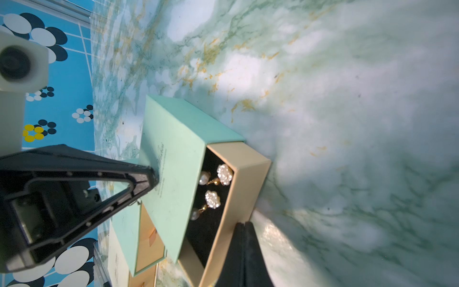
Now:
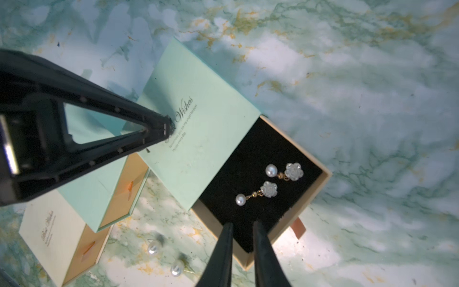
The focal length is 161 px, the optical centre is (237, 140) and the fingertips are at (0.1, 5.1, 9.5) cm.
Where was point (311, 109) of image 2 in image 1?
[291, 119]
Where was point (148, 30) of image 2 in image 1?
[156, 92]
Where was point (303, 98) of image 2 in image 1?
[279, 109]
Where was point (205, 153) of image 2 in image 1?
[177, 197]
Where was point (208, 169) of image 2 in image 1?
[181, 214]
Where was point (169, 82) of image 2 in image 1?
[151, 134]
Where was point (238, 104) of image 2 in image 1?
[190, 140]
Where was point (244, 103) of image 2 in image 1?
[192, 138]
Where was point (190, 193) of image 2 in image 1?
[174, 242]
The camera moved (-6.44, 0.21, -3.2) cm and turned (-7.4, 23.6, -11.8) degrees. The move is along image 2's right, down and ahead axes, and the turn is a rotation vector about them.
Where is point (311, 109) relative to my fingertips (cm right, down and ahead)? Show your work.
Match in image 1: (291, 119)
Lens distortion: small
Corrected for the turn = (291, 119) rotated by (7.4, -23.6, 11.8) degrees = (229, 103)
Disparity in x = 229 - 311 = -82 px
Pixels from centre = 229 - 237 = -8 px
Depth = (focal length * move right - pixels from centre * move ahead) / disparity = (161 * (-6.44) - (-8) * (-3.2)) / (-82) = (-1036.84 - 25.6) / (-82) = -1062.44 / (-82) = 13.0 cm
Right of the camera = (x - centre x) * depth / focal length = (311 - 237) * 13.0 / 161 = 6.0 cm
Down from the camera = (y - centre y) * depth / focal length = (109 - 140) * 13.0 / 161 = -2.5 cm
Offset = (right, down, depth) - fingertips = (6.0, -2.5, 13.0) - (0.1, 5.1, 9.5) = (5.9, -7.6, 3.5) cm
Between the fingers? no
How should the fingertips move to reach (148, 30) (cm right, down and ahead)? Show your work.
Match in image 1: (156, 92)
Lens distortion: small
Corrected for the turn = (156, 92) rotated by (7.4, -23.6, 11.8) degrees = (55, 11)
Disparity in x = 55 - 148 = -93 px
Pixels from centre = 55 - 237 = -182 px
Depth = (focal length * move right - pixels from centre * move ahead) / disparity = (161 * (-6.44) - (-182) * (-3.2)) / (-93) = (-1036.84 - 582.4) / (-93) = -1619.24 / (-93) = 17.4 cm
Right of the camera: about -9.8 cm
Down from the camera: about -11.2 cm
Offset = (right, down, depth) - fingertips = (-9.8, -11.2, 17.4) - (0.1, 5.1, 9.5) = (-9.9, -16.3, 7.9) cm
Between the fingers? no
